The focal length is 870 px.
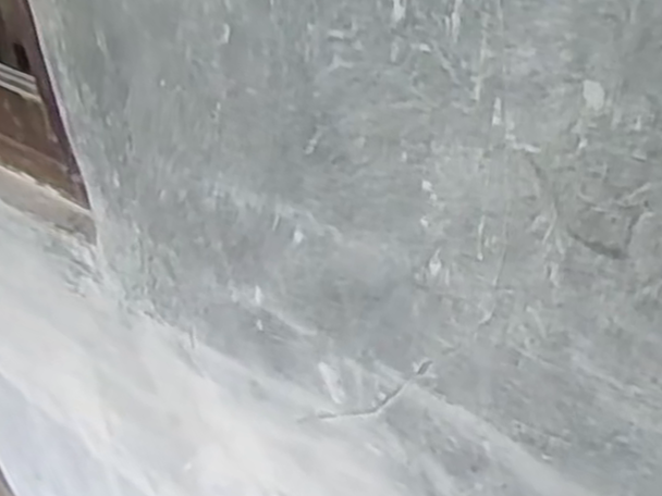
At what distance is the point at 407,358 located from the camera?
19.11 inches

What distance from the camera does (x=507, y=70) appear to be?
0.355m

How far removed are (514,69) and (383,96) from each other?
79mm

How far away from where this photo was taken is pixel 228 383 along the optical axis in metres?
0.660

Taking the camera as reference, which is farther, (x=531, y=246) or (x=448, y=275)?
(x=448, y=275)

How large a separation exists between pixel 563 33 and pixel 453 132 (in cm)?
7.4

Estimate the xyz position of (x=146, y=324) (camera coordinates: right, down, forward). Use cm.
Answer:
(-15.3, 6.5, 73.1)

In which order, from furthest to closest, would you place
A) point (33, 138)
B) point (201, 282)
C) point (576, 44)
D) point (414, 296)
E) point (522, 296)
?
point (33, 138) → point (201, 282) → point (414, 296) → point (522, 296) → point (576, 44)

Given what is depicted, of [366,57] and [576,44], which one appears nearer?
[576,44]

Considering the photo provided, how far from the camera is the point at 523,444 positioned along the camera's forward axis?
44.4 centimetres

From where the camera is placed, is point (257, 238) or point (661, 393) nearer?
point (661, 393)

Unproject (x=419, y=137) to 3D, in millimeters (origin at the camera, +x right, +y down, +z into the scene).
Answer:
(41, -51, 407)

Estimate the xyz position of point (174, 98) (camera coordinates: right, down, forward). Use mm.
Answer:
(-94, -90, 544)

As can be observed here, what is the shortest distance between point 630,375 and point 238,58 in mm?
262

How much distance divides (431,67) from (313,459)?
1.098ft

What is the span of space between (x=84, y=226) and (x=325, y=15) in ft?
1.359

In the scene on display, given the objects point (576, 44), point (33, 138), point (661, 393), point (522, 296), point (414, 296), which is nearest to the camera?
point (576, 44)

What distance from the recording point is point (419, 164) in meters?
0.414

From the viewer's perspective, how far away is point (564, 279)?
380 mm

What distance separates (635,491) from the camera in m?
0.401

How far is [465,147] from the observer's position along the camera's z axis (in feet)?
1.277

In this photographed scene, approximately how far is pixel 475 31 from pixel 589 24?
0.053 meters

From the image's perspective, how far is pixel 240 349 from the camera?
2.032 ft
